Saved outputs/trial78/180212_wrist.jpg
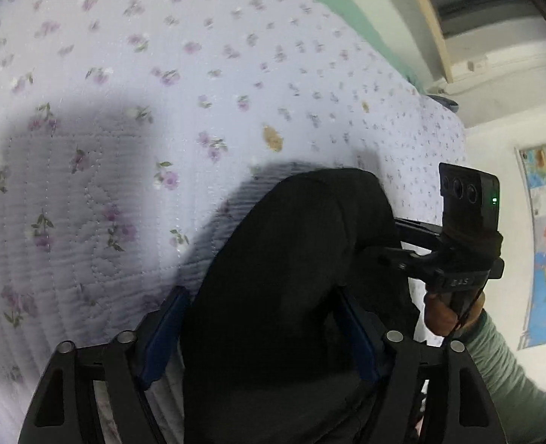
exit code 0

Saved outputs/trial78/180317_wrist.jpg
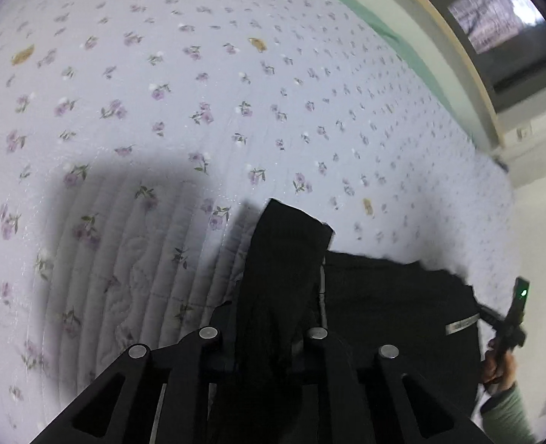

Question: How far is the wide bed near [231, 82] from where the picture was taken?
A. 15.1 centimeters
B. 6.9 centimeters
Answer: A. 15.1 centimeters

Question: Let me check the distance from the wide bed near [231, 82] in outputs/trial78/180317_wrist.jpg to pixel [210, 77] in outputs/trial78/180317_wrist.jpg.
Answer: 1.6 centimeters.

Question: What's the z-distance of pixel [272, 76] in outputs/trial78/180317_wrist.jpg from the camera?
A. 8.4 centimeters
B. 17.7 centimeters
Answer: B. 17.7 centimeters

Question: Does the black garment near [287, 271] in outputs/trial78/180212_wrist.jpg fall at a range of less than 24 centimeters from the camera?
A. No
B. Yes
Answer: B. Yes

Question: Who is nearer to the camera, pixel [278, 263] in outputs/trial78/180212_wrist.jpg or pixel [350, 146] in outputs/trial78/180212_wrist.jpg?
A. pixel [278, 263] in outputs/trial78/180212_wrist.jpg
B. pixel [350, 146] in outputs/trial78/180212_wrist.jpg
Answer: A. pixel [278, 263] in outputs/trial78/180212_wrist.jpg

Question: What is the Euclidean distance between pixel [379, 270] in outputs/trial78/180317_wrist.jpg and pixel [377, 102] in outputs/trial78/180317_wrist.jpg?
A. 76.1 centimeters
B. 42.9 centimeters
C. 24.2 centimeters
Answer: C. 24.2 centimeters

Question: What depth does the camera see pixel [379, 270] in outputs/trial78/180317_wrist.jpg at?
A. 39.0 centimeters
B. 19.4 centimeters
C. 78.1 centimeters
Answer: B. 19.4 centimeters

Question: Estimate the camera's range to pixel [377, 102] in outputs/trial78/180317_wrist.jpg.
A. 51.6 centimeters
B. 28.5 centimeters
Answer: B. 28.5 centimeters

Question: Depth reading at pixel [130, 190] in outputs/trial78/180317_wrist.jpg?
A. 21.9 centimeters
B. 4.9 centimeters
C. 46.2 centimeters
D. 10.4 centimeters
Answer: D. 10.4 centimeters

